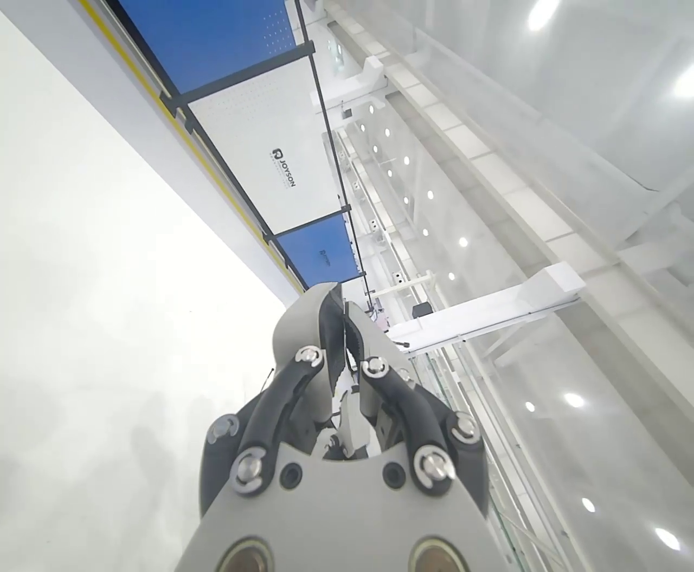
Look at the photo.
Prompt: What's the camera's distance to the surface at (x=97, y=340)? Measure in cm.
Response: 22.7

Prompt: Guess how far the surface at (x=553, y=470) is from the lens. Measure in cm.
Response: 412.3

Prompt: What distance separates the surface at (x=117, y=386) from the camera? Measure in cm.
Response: 23.2

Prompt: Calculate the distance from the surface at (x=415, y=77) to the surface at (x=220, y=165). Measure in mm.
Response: 5177

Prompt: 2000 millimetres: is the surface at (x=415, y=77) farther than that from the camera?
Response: Yes.

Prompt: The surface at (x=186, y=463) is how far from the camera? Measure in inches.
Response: 10.8

